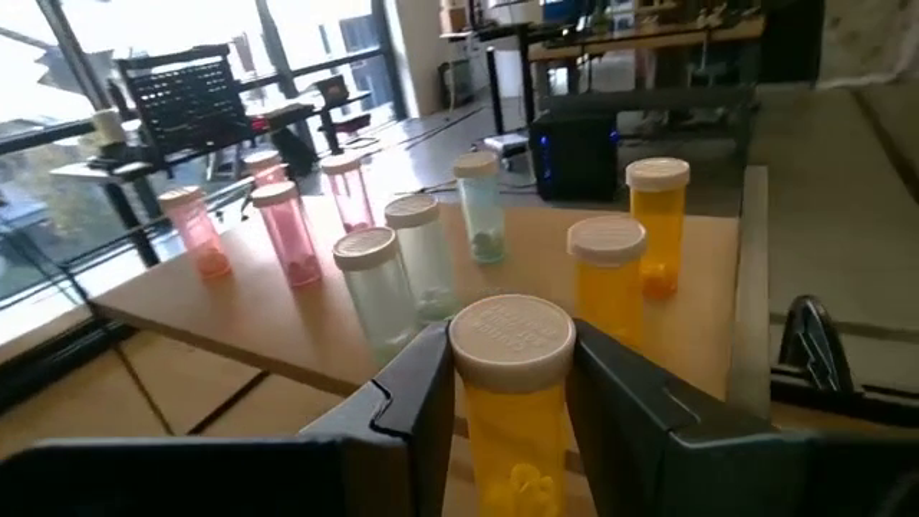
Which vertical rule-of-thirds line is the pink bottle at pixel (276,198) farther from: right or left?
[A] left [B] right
[B] right

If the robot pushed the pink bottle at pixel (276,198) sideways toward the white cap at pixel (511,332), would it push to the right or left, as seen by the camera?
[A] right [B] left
[A] right

